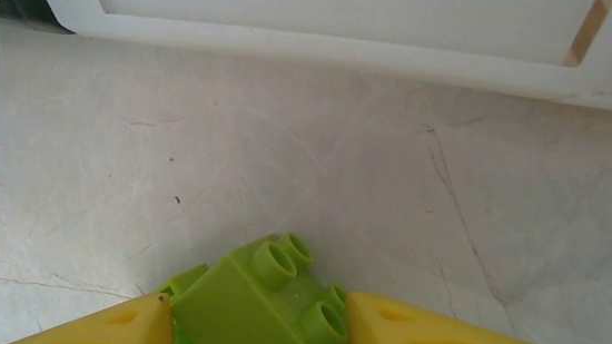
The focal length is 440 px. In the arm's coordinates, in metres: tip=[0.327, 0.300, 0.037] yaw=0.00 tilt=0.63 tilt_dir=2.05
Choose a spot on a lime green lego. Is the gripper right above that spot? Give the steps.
Lime green lego: pixel (267, 327)
Where the gripper would land: (257, 316)
Offset right in the image ≈ 0.005 m
Offset up in the image ≈ 0.001 m
Image right, in the arm's axes = (cos(yaw), sin(yaw)) = (cos(0.00), sin(0.00)) = (1.000, 0.000)
Image up, in the arm's axes = (-sin(yaw), cos(yaw)) = (0.000, 1.000)
Move = offset right · image right + offset up · image up = 0.005 · (1.000, 0.000) + 0.001 · (0.000, 1.000) = (0.005, 0.001) m
New position = tip + move = (0.327, 0.300) + (0.005, 0.001) = (0.332, 0.301) m
Length of the move = √(0.005² + 0.001²) = 0.005 m
Lined up (within 0.02 m)? 0.005 < 0.02, so yes
